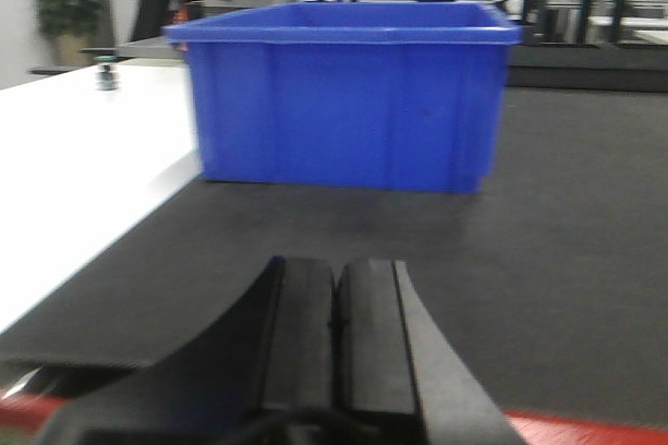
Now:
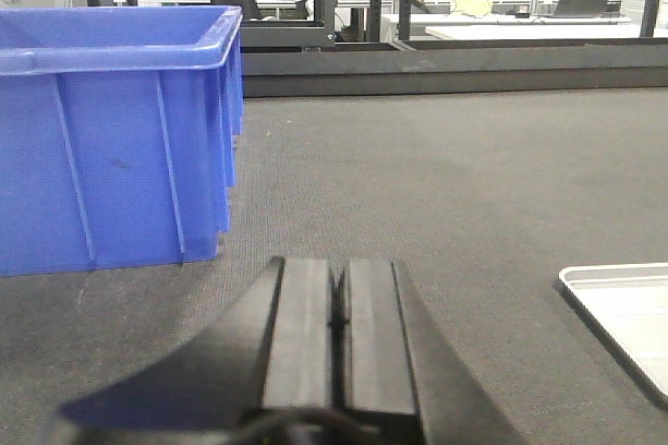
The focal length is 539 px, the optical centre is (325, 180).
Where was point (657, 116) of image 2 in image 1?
out of view
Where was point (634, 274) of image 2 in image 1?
out of view
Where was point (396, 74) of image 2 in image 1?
[614, 70]
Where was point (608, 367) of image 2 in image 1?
out of view
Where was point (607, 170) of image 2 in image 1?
out of view
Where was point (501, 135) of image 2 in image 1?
out of view
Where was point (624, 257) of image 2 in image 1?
out of view
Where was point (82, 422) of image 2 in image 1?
on the gripper
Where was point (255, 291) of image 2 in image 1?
on the gripper
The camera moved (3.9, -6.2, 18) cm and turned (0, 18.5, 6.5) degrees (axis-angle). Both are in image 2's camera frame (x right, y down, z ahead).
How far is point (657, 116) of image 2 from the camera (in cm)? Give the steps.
Match in image 1: out of view, so can't triangulate
Depth by eye ≈ 88.0 cm
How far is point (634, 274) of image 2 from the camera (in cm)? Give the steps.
Match in image 1: out of view, so can't triangulate
Depth by eye ≈ 41.2 cm
